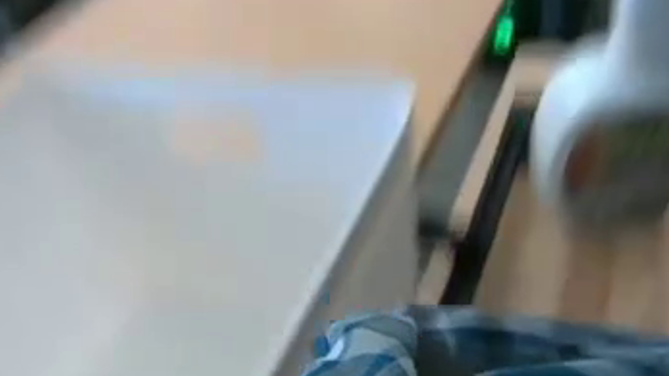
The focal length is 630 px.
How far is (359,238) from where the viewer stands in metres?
0.275

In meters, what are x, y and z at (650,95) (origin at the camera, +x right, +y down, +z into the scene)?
(0.218, -0.063, 0.438)

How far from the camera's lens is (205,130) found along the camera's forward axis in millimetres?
417

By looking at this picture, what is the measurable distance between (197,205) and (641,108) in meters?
0.325

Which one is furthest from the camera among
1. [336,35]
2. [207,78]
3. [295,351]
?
[336,35]

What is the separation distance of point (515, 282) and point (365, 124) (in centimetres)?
21.5

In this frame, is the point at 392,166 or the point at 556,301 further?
the point at 556,301

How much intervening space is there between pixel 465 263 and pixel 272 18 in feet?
1.905

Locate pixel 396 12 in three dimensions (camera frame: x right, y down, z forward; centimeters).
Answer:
(8.5, -23.9, 89.1)

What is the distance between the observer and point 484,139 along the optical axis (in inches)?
25.17

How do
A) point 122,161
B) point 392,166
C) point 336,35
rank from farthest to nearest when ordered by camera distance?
point 336,35, point 122,161, point 392,166

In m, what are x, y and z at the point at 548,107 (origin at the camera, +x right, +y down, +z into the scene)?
(0.165, -0.061, 0.490)

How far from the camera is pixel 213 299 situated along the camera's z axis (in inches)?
20.91

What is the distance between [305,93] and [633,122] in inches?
9.53

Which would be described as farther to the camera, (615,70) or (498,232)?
(498,232)

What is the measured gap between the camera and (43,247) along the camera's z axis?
0.459 metres

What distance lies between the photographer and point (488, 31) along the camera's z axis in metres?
0.813

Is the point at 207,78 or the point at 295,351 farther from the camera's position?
the point at 207,78

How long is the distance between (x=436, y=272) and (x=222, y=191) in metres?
0.186

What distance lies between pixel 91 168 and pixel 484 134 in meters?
0.381

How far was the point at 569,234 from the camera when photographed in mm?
521

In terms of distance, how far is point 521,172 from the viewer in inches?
23.20

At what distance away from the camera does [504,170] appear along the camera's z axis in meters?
0.586
